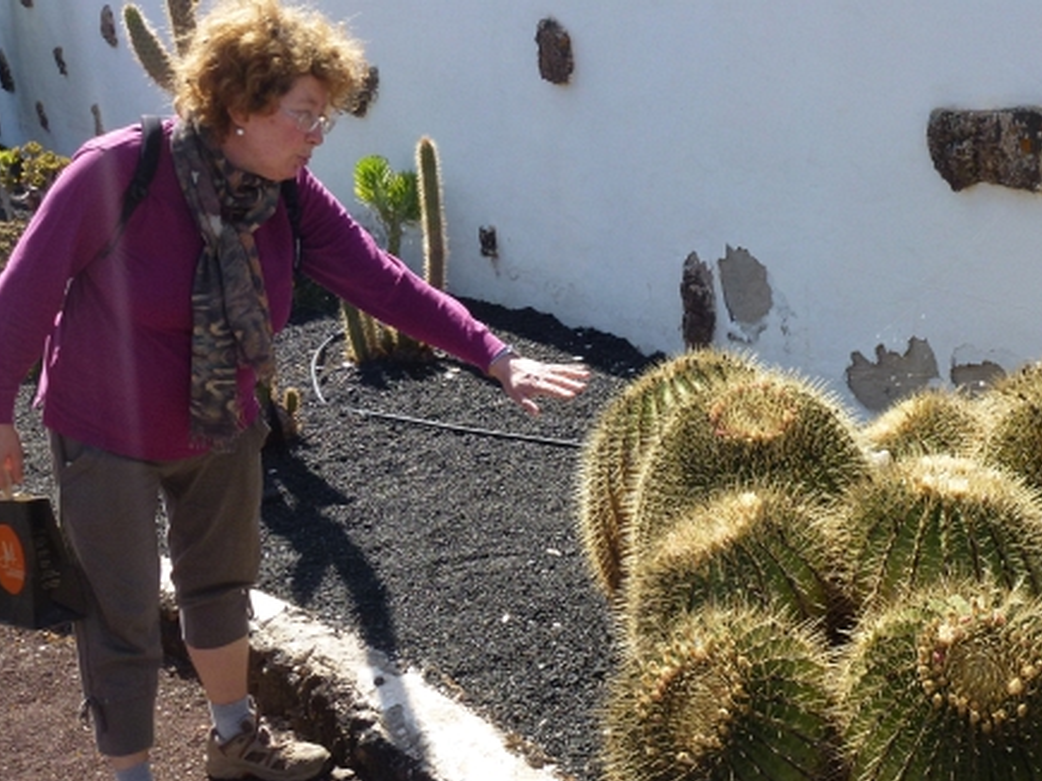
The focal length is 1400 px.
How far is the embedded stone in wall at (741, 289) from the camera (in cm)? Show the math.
Edges: (729, 244), (749, 325)
Physical size ≈ 33.2 cm
Size in pixels = √((749 - 729)² + (325 - 244)²) = 83 px
Depth = focal length × physical size / size in pixels = 1400 × 33.2 / 83 = 560.0 cm
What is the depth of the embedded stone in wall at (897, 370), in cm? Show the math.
Edges: (847, 385), (936, 360)
Physical size ≈ 33.0 cm
Size in pixels = √((936 - 847)² + (385 - 360)²) = 92 px
Depth = focal length × physical size / size in pixels = 1400 × 33.0 / 92 = 502.2 cm
